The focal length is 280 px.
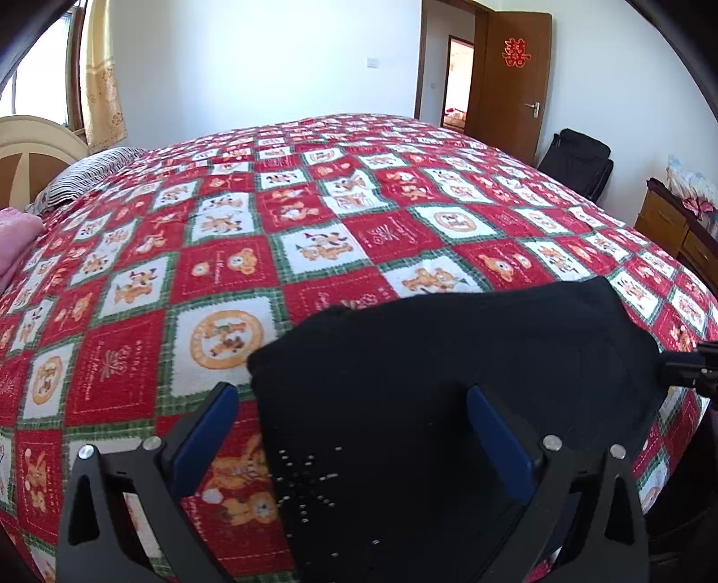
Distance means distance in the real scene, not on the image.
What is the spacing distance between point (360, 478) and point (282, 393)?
1.94 inches

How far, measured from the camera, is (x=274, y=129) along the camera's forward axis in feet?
2.855

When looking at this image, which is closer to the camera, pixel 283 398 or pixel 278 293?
pixel 283 398

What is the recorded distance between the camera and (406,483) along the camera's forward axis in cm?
9.0

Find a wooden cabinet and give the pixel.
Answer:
(673,229)

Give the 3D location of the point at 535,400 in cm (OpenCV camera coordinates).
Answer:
(9.6, 4.9, 11.3)

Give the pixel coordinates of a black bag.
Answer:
(579, 162)

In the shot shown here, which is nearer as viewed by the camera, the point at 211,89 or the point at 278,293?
the point at 278,293

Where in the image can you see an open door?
(512,76)

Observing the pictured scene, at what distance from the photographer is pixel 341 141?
2.036 feet

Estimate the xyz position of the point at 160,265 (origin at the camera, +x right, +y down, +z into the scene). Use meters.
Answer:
(-0.192, -0.041, 0.227)

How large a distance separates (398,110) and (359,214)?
2.346m

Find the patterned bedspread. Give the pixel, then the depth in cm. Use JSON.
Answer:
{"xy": [225, 269], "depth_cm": 22.5}

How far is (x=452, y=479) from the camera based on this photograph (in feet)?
0.294

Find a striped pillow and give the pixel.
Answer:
[85,175]

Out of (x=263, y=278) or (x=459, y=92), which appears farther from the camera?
(x=459, y=92)

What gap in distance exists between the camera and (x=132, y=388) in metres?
0.131

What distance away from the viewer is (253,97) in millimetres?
1555

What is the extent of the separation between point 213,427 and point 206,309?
0.406 ft

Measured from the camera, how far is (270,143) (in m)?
0.639

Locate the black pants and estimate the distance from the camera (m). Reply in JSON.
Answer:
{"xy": [449, 359], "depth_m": 0.122}

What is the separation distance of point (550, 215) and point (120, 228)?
2.347ft

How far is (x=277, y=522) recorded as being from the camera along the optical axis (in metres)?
0.094
